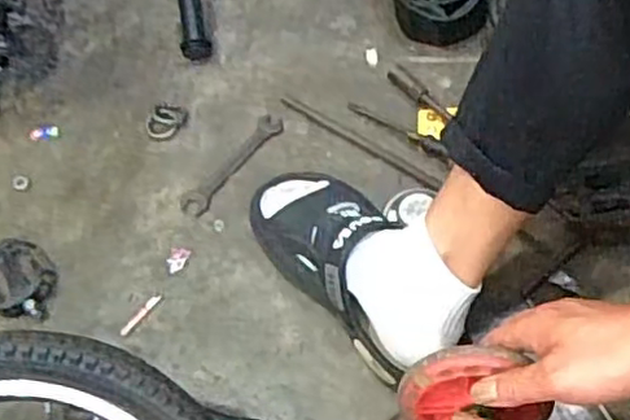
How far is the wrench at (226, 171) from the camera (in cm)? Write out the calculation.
Edge pixels: (279, 117), (185, 214)
Physical size across the line of sight ≈ 14.8 cm
Size in pixels = √((279 - 185)² + (214 - 117)²) = 135 px
Focal length ≈ 760 px
Distance from the camera = focal length × physical size / size in pixels = 760 × 14.8 / 135 = 83.3 cm
